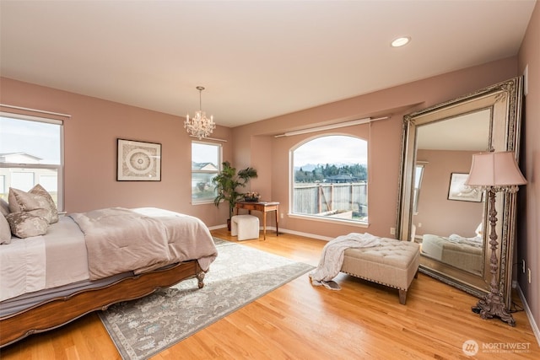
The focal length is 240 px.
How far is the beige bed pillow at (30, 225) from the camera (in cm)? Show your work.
Opposite edges: (9, 226), (48, 221)
Actual size ≈ 31.7 cm
Apparent size = √((48 - 9)² + (226 - 221)²) = 39 px
Depth = focal length × actual size / apparent size = 240 × 31.7 / 39 = 195.1 cm
